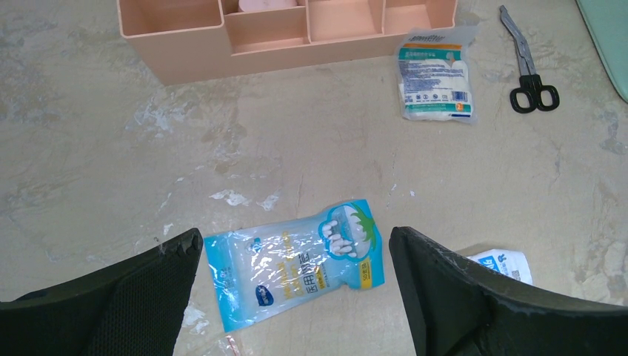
which nearer the spot at pixel (518, 119) or the blue packet located at (293, 271) ... The blue packet located at (293, 271).
Euclidean distance the spot at pixel (521, 159) to the spot at pixel (246, 90) ... 330 millimetres.
straight-line distance the blue packet located at (293, 271) to the spot at pixel (518, 119) ... 320 millimetres.
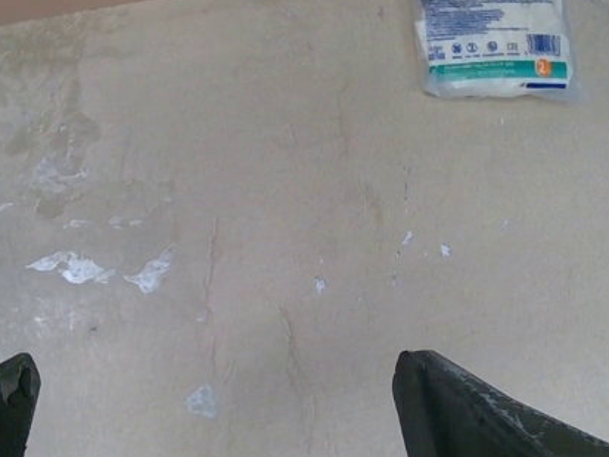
Euclidean distance the spot at pixel (590, 304) to the spot at pixel (158, 403) ... 240 millimetres.
straight-line distance the spot at pixel (246, 316) to the spot at pixel (28, 139) ... 145 millimetres.
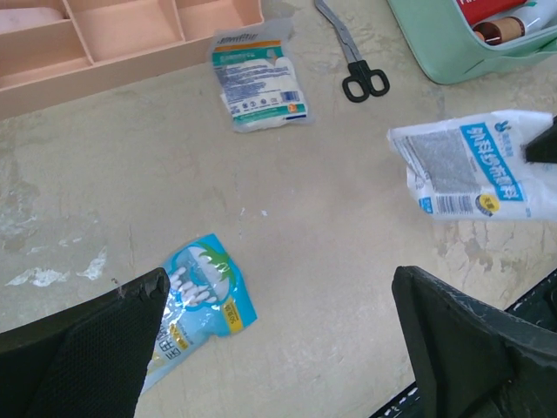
Euclidean distance the glossy blue packet located at (198, 300) to the spot at pixel (108, 313) ... 225 millimetres.
straight-line distance the soft gauze packet located at (260, 78) to the spot at pixel (3, 354) ... 357 millimetres.
